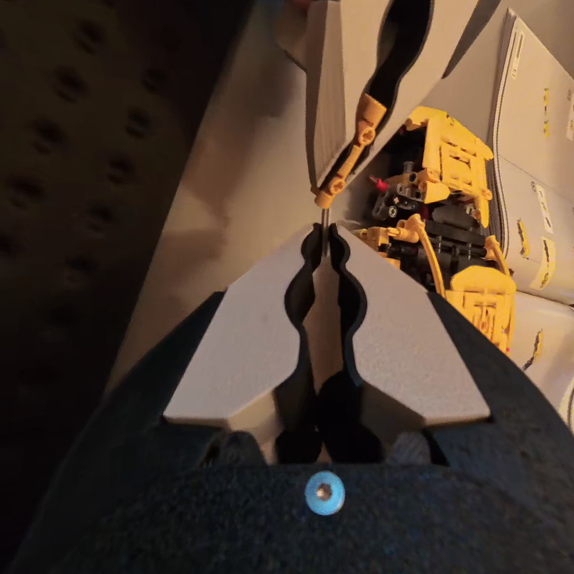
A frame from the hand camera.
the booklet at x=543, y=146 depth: 31 centimetres
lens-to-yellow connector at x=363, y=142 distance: 13 centimetres
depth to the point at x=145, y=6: 14 centimetres
